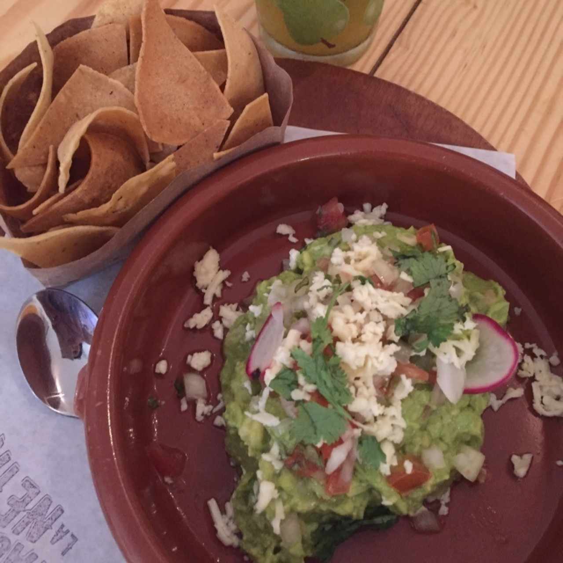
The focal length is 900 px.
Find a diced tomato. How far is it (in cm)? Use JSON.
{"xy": [408, 478], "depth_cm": 35.6}
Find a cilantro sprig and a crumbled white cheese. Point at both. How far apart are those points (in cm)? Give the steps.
Cilantro sprig: at (432, 315), depth ≈ 35.8 cm
Crumbled white cheese: at (224, 523), depth ≈ 38.1 cm
Gap across the image ≈ 12.3 cm
Depth gap = 38.1 − 35.8 = 2.3 cm
Total distance = √(gap across the image² + depth gap²) = √(12.3² + 2.3²) = 12.5 cm
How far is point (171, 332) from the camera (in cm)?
41.7
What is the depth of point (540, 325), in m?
0.42
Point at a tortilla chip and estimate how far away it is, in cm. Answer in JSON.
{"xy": [71, 112], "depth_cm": 38.9}
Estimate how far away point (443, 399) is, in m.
0.37
